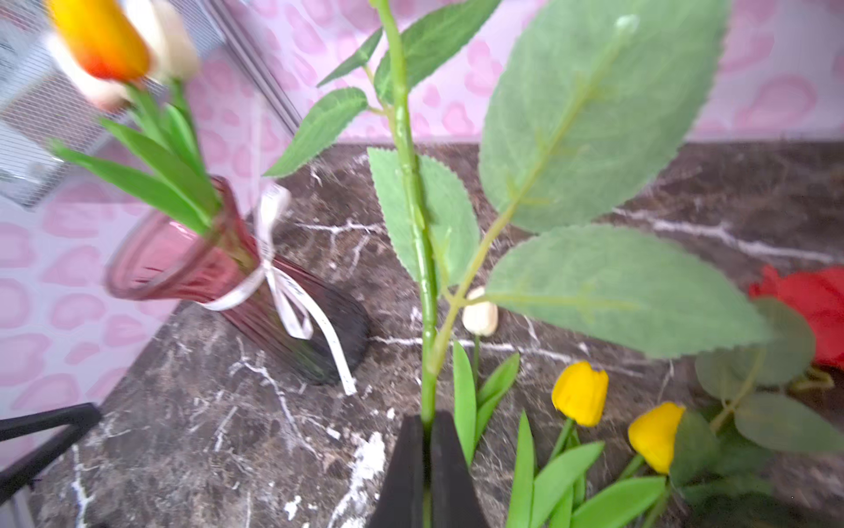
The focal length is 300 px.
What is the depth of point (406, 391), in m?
0.32
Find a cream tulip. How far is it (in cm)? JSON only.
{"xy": [174, 41], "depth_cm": 17.7}
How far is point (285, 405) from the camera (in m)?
0.36
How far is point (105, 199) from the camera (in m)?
0.48
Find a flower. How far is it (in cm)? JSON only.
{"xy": [578, 397], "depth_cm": 23.7}
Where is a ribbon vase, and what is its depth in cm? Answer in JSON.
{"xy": [224, 270], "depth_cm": 21.1}
